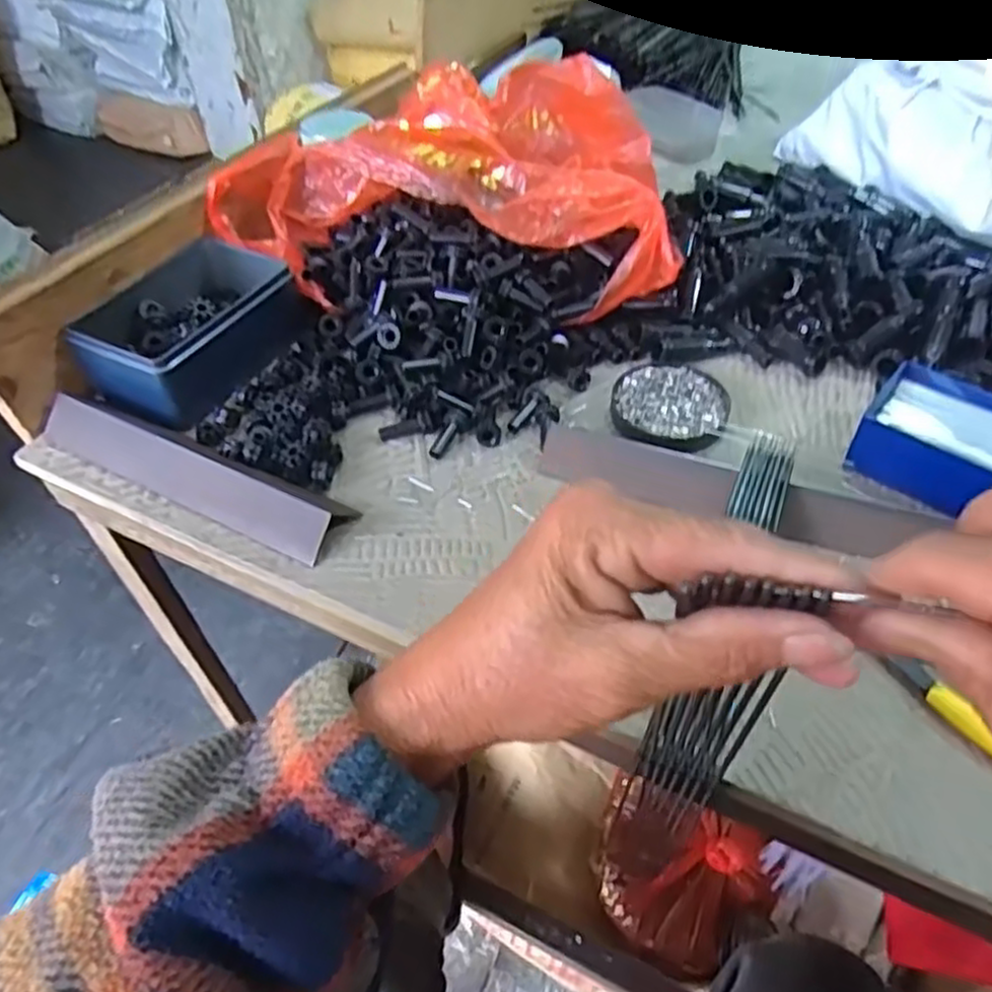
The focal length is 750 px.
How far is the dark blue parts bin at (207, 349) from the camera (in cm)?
58.0
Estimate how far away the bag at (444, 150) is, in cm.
59.3
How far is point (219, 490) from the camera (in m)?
0.486
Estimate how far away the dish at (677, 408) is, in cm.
54.9
